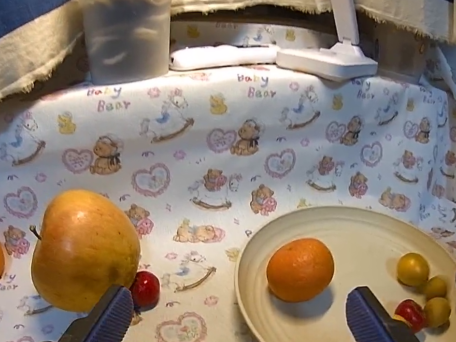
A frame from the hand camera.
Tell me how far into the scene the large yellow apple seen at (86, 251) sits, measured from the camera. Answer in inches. 6.3
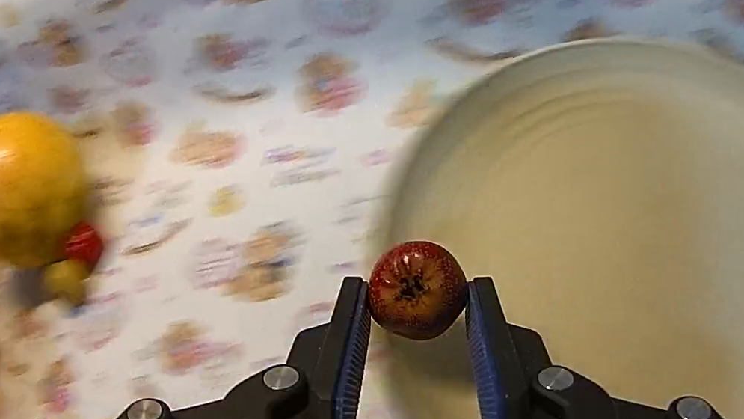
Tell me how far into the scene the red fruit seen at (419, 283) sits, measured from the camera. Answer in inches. 4.3
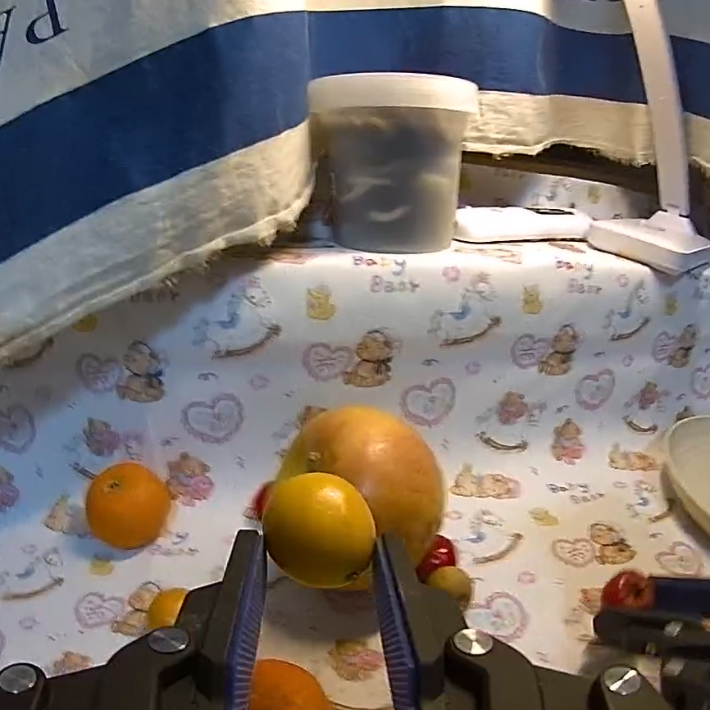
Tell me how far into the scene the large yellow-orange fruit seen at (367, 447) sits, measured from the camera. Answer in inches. 8.2
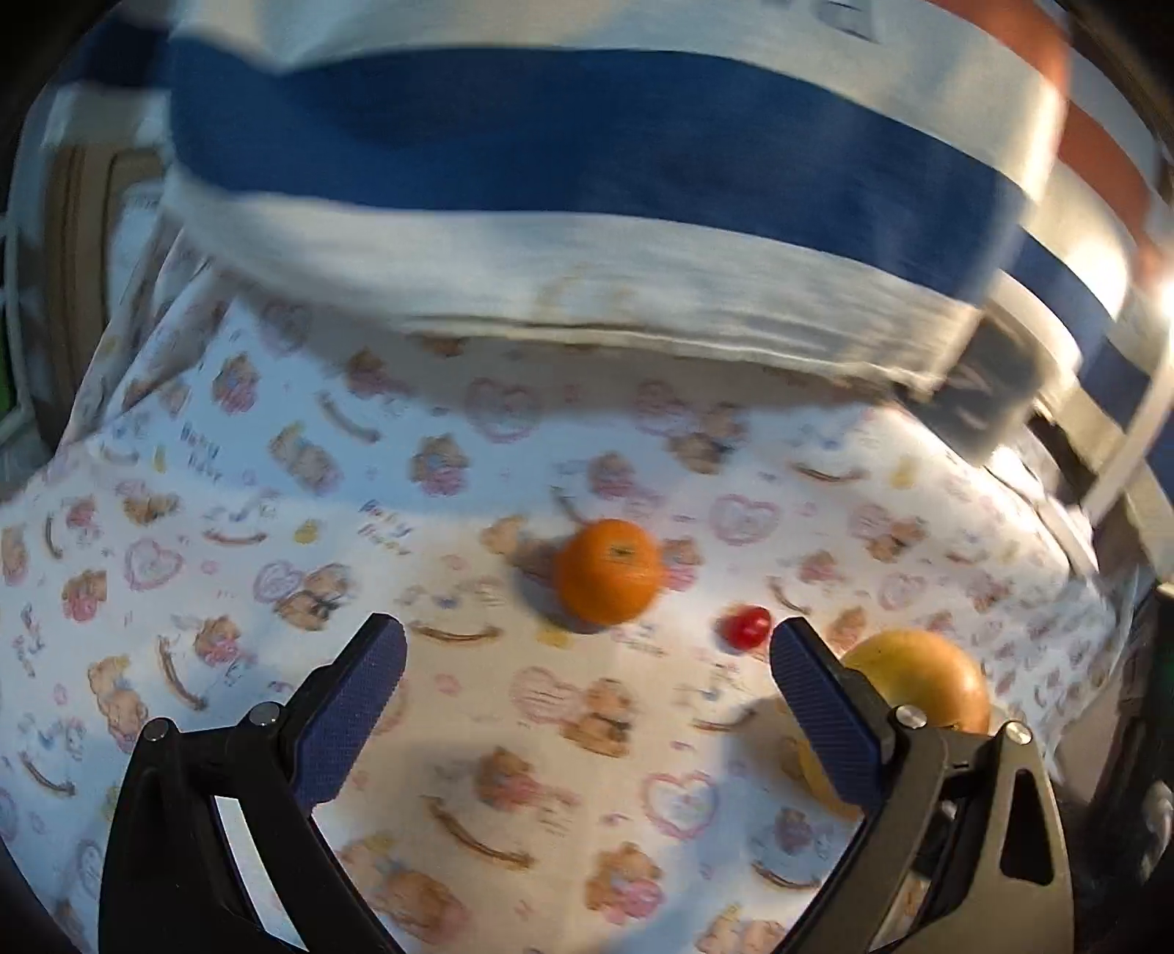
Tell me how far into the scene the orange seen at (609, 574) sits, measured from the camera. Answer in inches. 7.6
